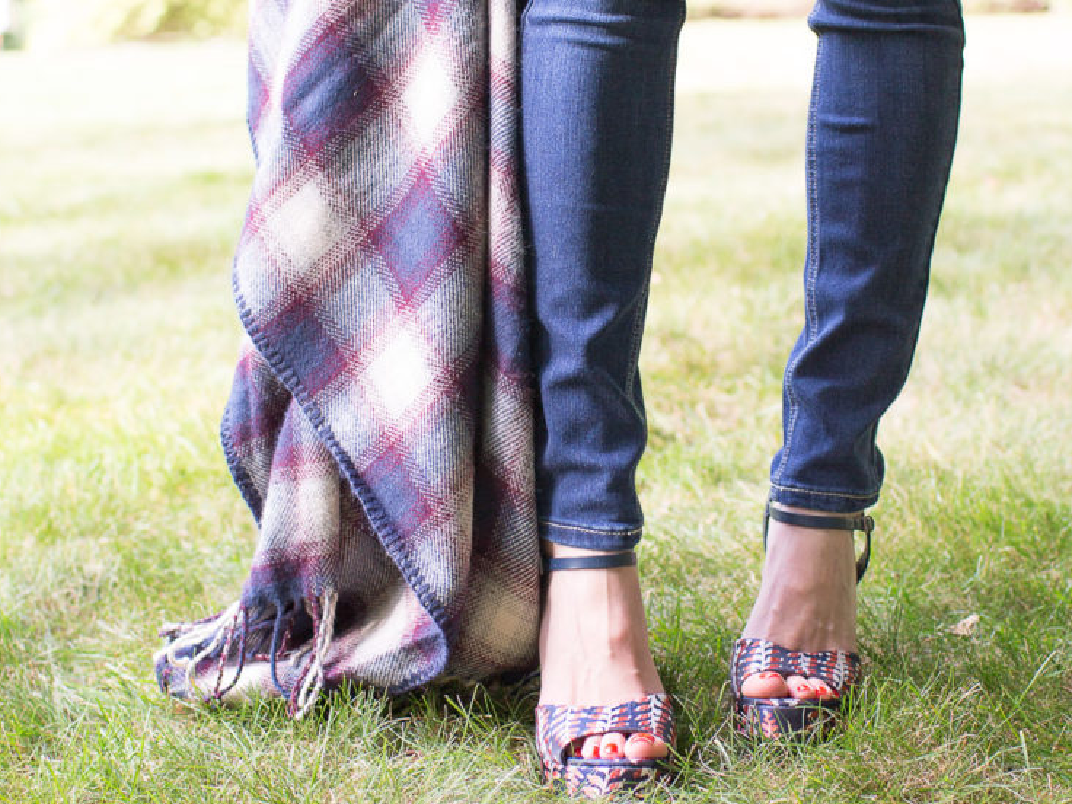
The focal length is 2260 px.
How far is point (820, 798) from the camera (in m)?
1.586
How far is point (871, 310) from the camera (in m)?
1.750
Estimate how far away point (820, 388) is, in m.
1.761
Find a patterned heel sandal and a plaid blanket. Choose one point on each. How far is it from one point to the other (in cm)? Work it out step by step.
Patterned heel sandal: at (602, 721), depth ≈ 164.2 cm
Plaid blanket: at (388, 137), depth ≈ 175.7 cm
Offset across the image ≈ 46.3 cm
Depth offset = 175.7 − 164.2 = 11.5 cm
Total distance = √(offset across the image² + depth offset²) = √(46.3² + 11.5²) = 47.7 cm
